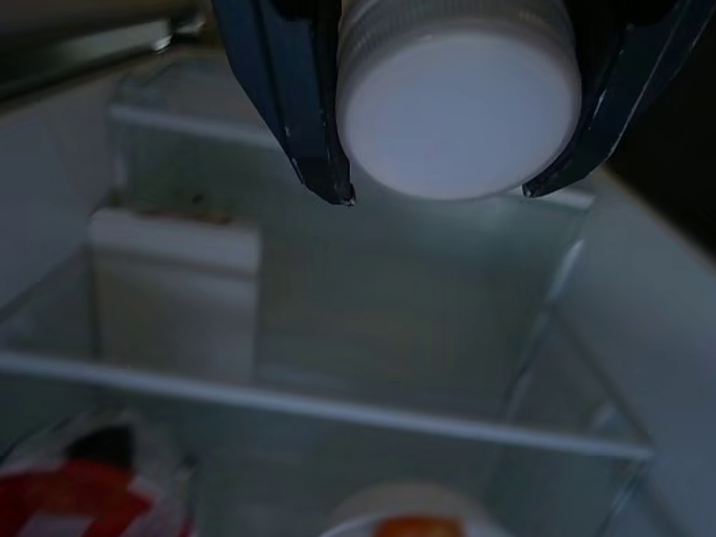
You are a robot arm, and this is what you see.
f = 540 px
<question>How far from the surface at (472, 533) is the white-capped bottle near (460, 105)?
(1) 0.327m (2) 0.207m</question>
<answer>1</answer>
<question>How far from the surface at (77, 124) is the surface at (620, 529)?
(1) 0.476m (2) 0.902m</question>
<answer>1</answer>
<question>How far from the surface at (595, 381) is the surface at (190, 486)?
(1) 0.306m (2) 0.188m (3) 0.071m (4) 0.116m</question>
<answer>1</answer>
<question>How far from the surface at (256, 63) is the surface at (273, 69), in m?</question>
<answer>0.002m</answer>
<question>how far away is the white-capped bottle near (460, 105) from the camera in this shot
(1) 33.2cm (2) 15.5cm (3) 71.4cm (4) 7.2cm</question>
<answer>4</answer>
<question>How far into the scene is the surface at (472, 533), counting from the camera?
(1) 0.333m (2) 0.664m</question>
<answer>1</answer>
